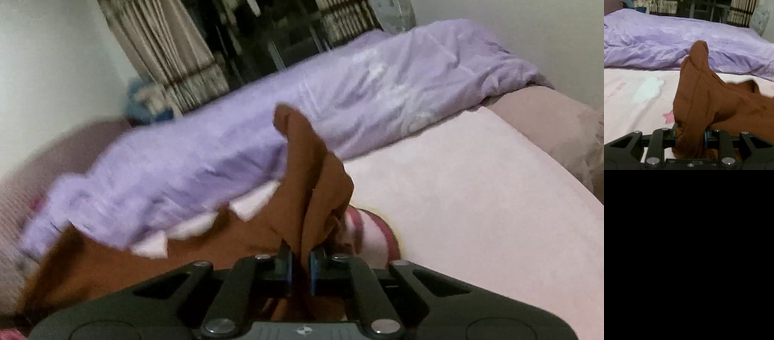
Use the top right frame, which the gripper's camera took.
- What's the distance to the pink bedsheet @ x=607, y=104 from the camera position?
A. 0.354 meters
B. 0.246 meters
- A
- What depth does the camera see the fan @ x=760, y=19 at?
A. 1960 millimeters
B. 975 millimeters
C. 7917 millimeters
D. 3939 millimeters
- A
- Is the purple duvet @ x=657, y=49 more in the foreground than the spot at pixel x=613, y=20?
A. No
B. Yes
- B
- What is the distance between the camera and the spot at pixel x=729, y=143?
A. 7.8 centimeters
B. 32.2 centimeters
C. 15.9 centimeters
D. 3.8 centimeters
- A
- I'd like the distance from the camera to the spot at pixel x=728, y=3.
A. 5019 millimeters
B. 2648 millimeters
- B
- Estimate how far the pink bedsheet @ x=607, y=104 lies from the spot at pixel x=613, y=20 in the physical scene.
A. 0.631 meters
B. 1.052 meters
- B
